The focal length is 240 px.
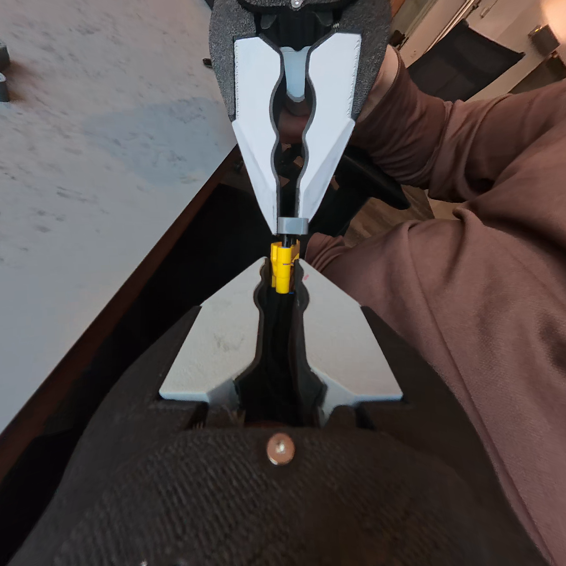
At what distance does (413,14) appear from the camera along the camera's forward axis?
15.410 ft

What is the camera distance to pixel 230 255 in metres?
0.21

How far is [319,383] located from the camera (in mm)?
68

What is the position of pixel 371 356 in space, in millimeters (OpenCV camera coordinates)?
(28, 23, 74)

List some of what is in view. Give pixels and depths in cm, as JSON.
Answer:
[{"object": "wide grey desk", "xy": [92, 128], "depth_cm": 11.5}, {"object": "dark folding chair", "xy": [459, 61], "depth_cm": 94.4}]

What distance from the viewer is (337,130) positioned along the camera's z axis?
120 mm

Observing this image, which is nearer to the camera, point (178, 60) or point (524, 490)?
point (524, 490)

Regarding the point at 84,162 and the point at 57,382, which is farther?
the point at 84,162

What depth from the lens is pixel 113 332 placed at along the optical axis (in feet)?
0.34

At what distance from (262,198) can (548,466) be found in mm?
188

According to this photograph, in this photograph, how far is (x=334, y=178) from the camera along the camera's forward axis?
0.43 m

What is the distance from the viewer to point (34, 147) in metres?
0.10

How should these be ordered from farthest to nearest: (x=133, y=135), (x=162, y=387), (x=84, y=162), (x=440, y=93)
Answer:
(x=440, y=93), (x=133, y=135), (x=84, y=162), (x=162, y=387)

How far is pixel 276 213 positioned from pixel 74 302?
0.307 ft

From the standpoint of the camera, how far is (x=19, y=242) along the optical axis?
0.253 ft

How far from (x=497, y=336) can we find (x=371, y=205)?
91.30 inches

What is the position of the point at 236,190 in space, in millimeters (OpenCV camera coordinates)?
(-48, -94, 242)

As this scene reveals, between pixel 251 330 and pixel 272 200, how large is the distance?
0.08m
